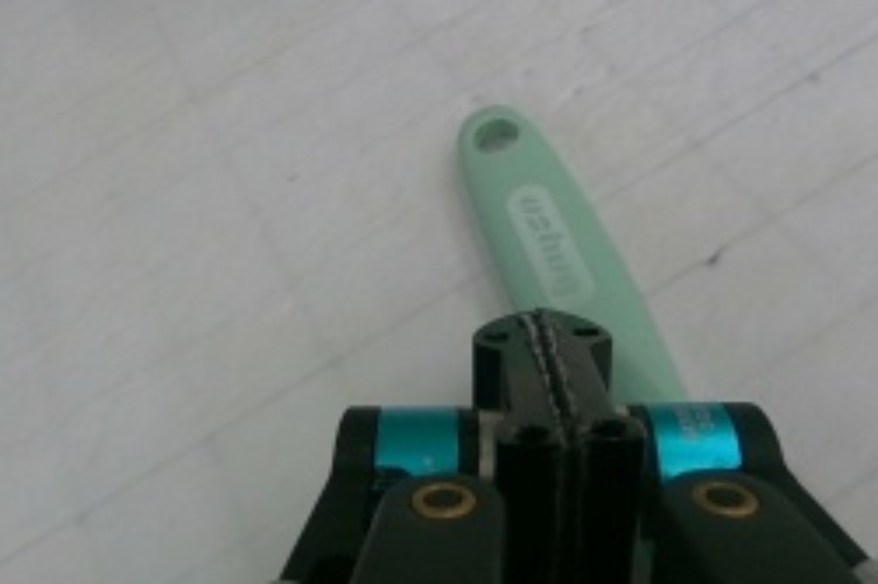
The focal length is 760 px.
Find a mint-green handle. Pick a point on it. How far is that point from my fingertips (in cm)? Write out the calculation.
Where the fingertips would meet: pixel (517, 393), depth ~ 11.2 cm
Mint-green handle: pixel (550, 246), depth ~ 11.5 cm
Ahead = object depth - fingertip depth = 11.5 - 11.2 = 0.3 cm
Right of the fingertips ~ 0.5 cm
Down from the fingertips ~ -2.2 cm
Total distance = sqrt(ahead**2 + right**2 + down**2) = sqrt(0.3**2 + 0.5**2 + (-2.2)**2) = 2.3 cm
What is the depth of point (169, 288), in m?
0.135
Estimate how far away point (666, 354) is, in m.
0.103
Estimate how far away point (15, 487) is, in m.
0.123
